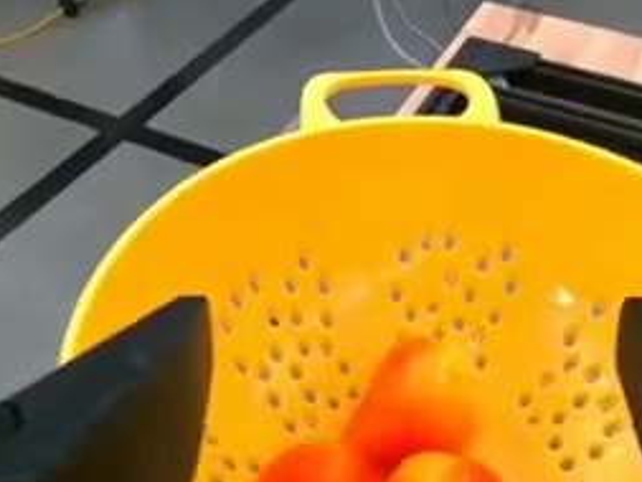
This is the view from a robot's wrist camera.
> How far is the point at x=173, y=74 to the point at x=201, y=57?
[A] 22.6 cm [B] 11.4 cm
B
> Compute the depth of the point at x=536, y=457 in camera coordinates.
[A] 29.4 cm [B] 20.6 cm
B
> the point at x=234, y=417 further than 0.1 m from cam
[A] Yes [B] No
A
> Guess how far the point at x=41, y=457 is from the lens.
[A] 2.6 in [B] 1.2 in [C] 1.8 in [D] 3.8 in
A
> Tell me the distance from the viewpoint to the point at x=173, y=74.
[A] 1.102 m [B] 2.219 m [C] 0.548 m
B
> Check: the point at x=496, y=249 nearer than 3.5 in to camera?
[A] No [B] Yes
A
